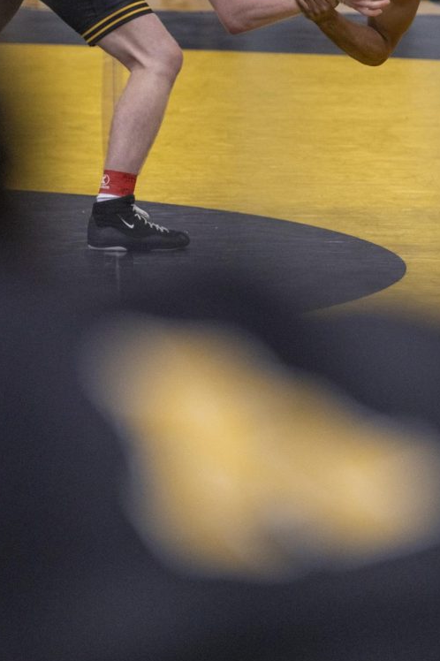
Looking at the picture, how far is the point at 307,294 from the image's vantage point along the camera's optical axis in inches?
249

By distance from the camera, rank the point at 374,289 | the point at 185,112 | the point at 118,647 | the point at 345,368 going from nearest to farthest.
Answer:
1. the point at 118,647
2. the point at 345,368
3. the point at 374,289
4. the point at 185,112

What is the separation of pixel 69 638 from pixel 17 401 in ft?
5.02

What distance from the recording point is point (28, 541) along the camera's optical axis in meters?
3.98

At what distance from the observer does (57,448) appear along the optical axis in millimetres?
4623

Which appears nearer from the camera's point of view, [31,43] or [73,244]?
[73,244]

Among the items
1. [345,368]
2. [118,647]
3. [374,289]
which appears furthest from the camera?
[374,289]

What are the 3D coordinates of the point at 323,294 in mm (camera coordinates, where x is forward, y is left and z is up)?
(6325, -234, 81)

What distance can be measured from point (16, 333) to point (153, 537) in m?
1.74

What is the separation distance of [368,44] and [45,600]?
10.2 ft

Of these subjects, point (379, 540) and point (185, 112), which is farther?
point (185, 112)

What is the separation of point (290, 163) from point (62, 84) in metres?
2.00

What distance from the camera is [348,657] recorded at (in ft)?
11.4

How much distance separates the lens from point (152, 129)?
270 inches

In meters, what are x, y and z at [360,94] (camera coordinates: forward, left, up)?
(10.55, -0.53, 0.89)

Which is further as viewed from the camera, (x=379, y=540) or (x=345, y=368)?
(x=345, y=368)

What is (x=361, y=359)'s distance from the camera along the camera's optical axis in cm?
553

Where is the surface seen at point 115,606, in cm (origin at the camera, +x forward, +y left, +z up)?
(366, 14, -36)

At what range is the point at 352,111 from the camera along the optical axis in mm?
10010

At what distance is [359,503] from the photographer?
168 inches

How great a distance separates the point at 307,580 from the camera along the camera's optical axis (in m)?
3.80

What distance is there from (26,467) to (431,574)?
856mm

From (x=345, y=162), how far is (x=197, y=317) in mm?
2832
